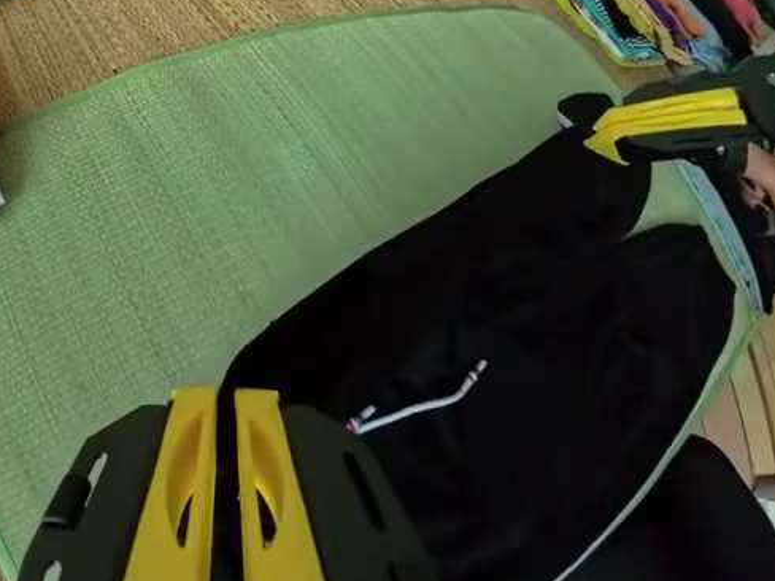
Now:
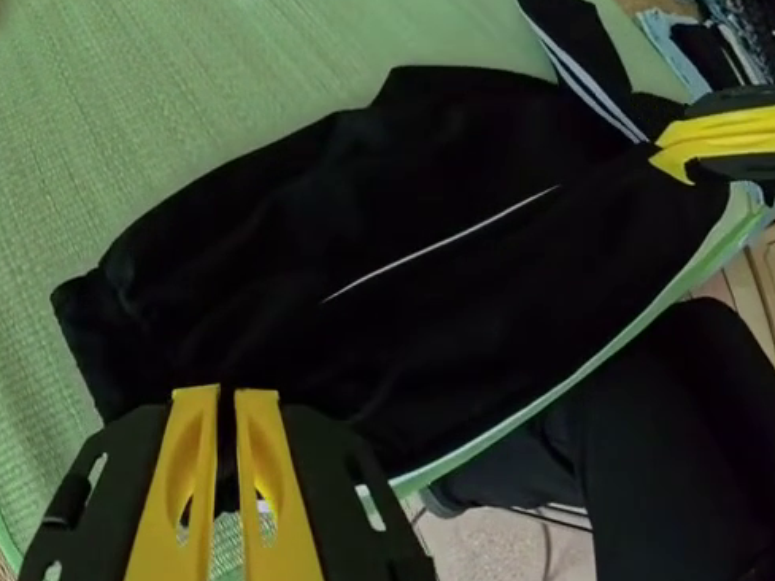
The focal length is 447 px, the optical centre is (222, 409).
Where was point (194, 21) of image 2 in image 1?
[246, 197]
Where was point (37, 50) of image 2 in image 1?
[78, 223]
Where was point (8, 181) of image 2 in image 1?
[69, 396]
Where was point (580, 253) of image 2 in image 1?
[598, 442]
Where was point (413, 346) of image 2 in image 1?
[453, 562]
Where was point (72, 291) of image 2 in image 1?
hidden
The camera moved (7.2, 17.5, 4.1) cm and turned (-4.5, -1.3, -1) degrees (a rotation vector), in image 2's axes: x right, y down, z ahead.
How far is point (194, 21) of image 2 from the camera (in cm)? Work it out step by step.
Match in image 1: (246, 197)
Lens distortion: too large to triangulate
Depth by eye ≈ 39.3 cm
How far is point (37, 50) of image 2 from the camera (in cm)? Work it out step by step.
Match in image 1: (78, 223)
Lens distortion: too large to triangulate
Depth by eye ≈ 38.8 cm
